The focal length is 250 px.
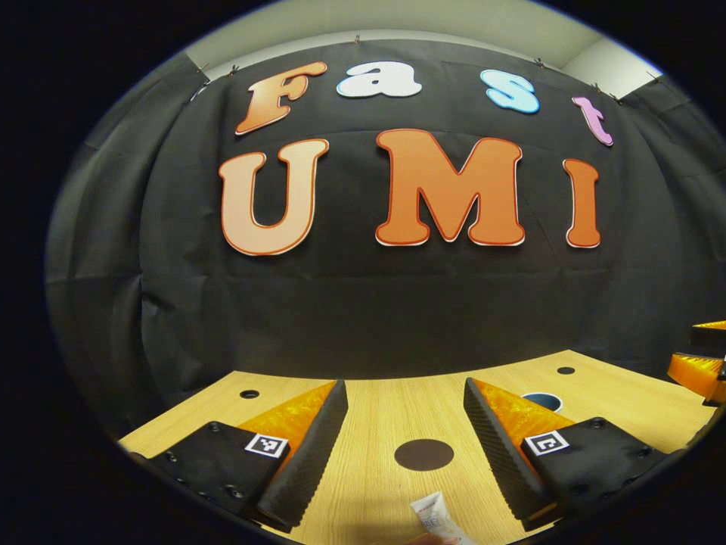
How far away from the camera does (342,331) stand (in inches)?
20.72

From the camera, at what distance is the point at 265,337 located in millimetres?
551

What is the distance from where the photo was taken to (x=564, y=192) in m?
0.460

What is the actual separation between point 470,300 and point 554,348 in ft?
1.097

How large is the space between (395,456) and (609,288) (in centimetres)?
73.0

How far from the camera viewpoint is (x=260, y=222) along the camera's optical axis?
21.07 inches

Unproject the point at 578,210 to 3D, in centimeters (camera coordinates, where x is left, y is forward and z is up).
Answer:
(-57.6, 44.6, 20.3)

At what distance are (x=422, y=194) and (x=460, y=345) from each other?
40.2 cm

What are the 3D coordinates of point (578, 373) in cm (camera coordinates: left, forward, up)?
(-50.2, 35.4, -28.0)

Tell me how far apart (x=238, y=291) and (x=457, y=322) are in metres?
0.534

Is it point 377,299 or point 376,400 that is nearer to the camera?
point 376,400

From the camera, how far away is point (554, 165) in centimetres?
46.1

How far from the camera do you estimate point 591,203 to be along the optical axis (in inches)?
16.87

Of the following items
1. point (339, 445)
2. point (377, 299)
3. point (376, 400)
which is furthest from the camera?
point (377, 299)

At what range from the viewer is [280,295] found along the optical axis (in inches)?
21.24

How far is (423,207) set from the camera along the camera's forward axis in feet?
1.635

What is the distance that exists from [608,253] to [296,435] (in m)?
0.813

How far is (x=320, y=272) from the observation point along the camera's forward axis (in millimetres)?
526

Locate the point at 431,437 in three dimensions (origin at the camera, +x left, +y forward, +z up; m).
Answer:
(-0.095, 0.289, -0.297)

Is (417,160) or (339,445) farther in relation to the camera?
(417,160)

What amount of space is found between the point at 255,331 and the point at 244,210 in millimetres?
337

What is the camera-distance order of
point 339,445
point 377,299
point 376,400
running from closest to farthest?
1. point 339,445
2. point 376,400
3. point 377,299

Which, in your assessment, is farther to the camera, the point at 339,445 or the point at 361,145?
the point at 361,145
